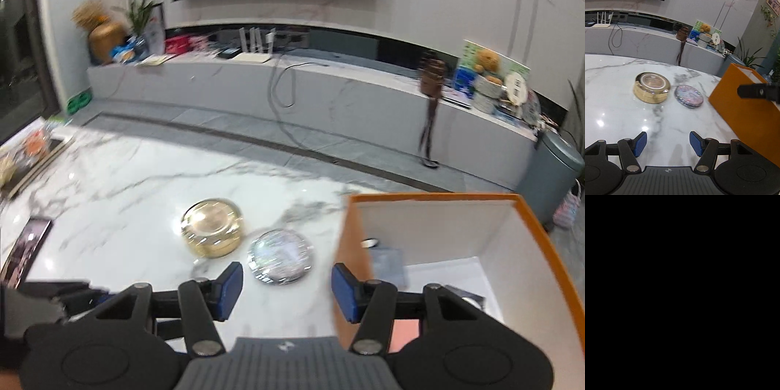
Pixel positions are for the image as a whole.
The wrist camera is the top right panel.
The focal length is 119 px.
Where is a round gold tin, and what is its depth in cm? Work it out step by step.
Location: (651, 88)
Opposite edges: (634, 83), (668, 92)
Size in the image = √((668 − 634)² + (92 − 83)²) = 35 px
Actual size ≈ 6.8 cm
Depth = focal length × actual size / size in the image = 119 × 6.8 / 35 = 23.1 cm
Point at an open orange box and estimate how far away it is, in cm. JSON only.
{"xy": [754, 114], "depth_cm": 19.2}
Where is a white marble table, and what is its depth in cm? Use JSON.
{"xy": [588, 95], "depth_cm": 19.1}
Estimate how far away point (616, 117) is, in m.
0.181
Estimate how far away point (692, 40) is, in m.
1.254
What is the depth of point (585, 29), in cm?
80.5
